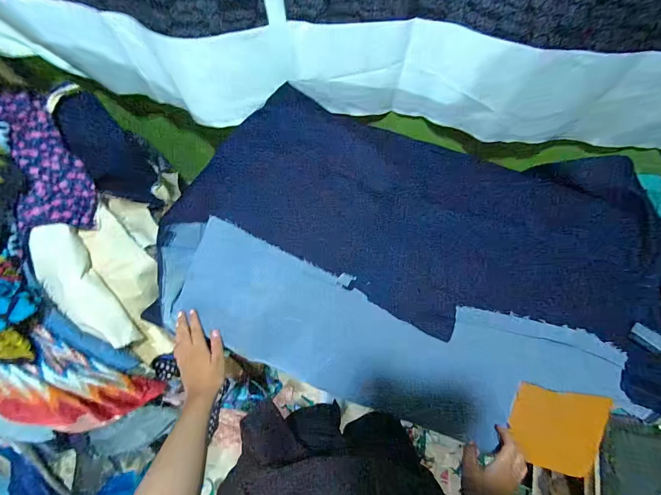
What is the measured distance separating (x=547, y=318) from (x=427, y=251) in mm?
228

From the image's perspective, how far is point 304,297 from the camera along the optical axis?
58.6 cm

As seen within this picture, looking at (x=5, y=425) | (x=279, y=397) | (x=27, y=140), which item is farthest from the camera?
(x=279, y=397)

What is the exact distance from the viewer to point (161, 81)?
28.47 inches

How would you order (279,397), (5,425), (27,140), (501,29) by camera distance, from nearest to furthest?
1. (501,29)
2. (27,140)
3. (5,425)
4. (279,397)

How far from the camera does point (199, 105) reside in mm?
754

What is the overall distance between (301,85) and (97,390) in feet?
2.600

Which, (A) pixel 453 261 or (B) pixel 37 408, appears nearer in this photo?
(A) pixel 453 261

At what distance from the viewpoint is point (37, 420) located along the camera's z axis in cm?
68.0

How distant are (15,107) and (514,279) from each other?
101.3cm

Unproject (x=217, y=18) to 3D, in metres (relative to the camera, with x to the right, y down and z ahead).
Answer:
(-0.184, -0.367, 0.535)

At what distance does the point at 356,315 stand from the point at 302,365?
131 mm

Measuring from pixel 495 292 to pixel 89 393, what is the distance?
0.849 meters

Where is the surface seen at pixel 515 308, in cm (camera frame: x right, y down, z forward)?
(32.0, 10.8, 58.0)

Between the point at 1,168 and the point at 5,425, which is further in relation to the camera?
the point at 5,425

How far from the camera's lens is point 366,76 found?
68.8cm

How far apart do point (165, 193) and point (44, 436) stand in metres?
0.664

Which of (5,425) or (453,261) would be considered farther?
(5,425)

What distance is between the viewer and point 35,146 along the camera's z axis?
0.608m

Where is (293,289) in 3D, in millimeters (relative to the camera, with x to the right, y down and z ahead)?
(-67, 78, 588)

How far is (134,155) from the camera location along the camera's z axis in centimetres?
82.9

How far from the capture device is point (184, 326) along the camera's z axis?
0.551 m

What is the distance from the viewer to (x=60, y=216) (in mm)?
600
